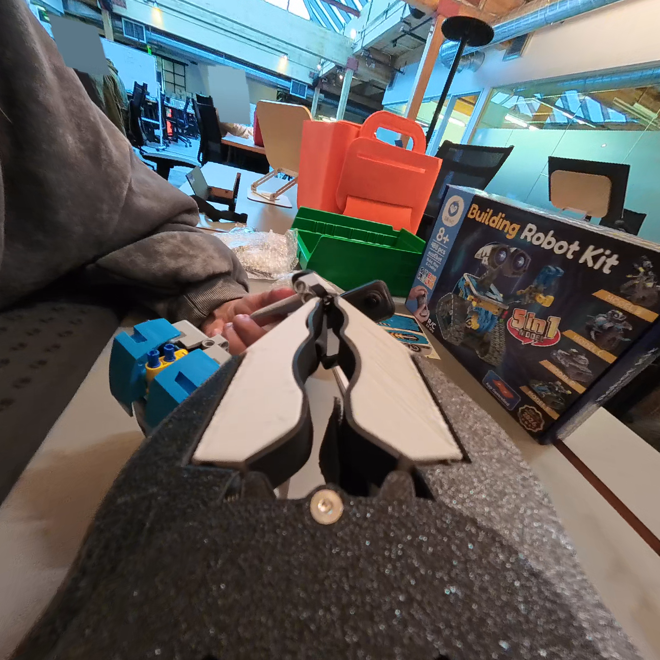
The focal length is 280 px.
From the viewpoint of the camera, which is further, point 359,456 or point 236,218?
point 236,218

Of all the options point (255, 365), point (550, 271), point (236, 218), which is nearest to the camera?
point (255, 365)

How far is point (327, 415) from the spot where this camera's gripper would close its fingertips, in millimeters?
170

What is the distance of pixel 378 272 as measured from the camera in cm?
54.4

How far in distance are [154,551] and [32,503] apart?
21.3cm

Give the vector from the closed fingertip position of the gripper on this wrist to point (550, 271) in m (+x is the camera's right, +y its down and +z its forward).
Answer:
(0.245, -0.049, 0.155)

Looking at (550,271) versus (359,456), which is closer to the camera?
(359,456)

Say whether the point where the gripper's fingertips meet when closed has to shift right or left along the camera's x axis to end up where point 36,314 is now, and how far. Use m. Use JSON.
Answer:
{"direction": "left", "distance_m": 0.287}

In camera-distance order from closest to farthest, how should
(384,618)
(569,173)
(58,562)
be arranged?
(384,618)
(58,562)
(569,173)

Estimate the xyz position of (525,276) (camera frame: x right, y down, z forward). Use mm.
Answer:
(235, -64, 333)

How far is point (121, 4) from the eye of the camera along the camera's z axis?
4332mm

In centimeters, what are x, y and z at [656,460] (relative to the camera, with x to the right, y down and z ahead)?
(42.2, 16.8, 35.8)

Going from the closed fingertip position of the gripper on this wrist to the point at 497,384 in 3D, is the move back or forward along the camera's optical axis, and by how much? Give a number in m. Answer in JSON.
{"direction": "forward", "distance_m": 0.222}

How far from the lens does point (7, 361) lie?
223 mm

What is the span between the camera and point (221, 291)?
32.3cm

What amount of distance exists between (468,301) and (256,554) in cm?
43.7

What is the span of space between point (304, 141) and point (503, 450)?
3.321 ft

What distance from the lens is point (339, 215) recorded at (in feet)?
2.149

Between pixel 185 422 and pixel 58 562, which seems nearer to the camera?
pixel 185 422

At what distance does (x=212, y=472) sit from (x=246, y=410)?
0.017 meters

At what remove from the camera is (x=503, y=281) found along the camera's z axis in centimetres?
36.1

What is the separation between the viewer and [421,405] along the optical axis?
7.6 cm

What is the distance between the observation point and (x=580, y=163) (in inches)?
58.18

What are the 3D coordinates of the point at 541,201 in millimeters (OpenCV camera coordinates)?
(2927, -1774, 3837)

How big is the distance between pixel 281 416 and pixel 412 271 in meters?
0.540

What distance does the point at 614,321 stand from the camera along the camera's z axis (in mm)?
257

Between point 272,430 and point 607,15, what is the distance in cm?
569.6
